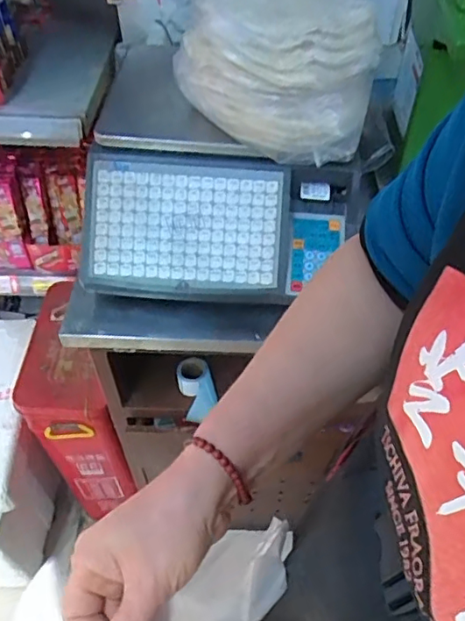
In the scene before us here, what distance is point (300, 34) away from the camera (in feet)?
2.109

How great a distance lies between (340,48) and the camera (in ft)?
2.167

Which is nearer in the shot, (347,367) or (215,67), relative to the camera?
(347,367)

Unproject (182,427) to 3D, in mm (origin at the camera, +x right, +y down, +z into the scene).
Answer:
(-81, 190, 898)

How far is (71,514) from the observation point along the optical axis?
129.2 cm

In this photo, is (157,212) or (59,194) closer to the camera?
(157,212)

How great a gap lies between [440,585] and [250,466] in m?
0.155

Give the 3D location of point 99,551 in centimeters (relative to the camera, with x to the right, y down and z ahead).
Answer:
(-7.6, 13.7, 31.3)

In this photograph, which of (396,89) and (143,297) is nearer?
(143,297)

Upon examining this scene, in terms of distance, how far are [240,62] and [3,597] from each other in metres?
1.108

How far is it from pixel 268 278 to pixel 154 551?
0.458m

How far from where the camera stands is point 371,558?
0.296 metres

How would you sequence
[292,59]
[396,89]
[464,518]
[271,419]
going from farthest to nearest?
1. [396,89]
2. [292,59]
3. [271,419]
4. [464,518]

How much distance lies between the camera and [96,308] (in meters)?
0.747

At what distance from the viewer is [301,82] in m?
0.656

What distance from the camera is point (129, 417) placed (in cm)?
90.4

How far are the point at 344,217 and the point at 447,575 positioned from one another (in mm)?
600

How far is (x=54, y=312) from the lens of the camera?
3.485 ft

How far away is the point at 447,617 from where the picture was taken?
0.190 m

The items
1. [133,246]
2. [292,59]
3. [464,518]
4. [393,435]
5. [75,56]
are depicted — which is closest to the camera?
[464,518]

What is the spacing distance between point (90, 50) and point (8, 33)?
0.457 feet

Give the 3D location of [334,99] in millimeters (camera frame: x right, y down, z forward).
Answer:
(121, -247, 675)

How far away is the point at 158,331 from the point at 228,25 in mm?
365
